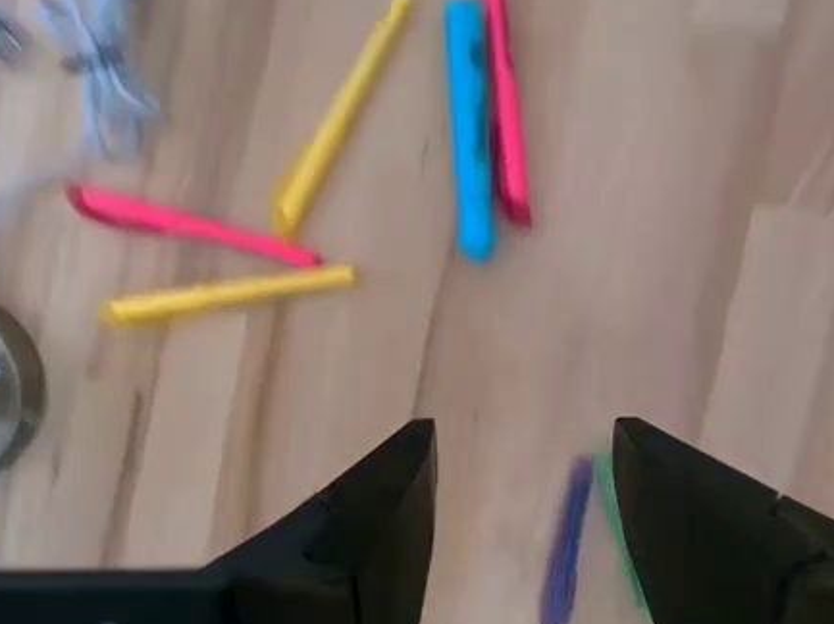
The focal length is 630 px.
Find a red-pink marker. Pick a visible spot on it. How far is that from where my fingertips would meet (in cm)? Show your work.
Where the fingertips would meet: at (530, 451), depth: about 11.0 cm
Red-pink marker: at (182, 224), depth: about 31.2 cm
Ahead = object depth - fingertip depth = 31.2 - 11.0 = 20.2 cm
Right of the fingertips: about -15.7 cm
Down from the fingertips: about -7.9 cm
Straight-line distance = sqrt(ahead^2 + right^2 + down^2) = sqrt(20.2^2 + (-15.7)^2 + (-7.9)^2) = 26.8 cm
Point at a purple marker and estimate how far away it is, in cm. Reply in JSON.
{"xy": [569, 549], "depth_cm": 30.4}
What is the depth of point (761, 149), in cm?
29.3
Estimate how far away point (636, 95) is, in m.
0.298
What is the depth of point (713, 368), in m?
0.297
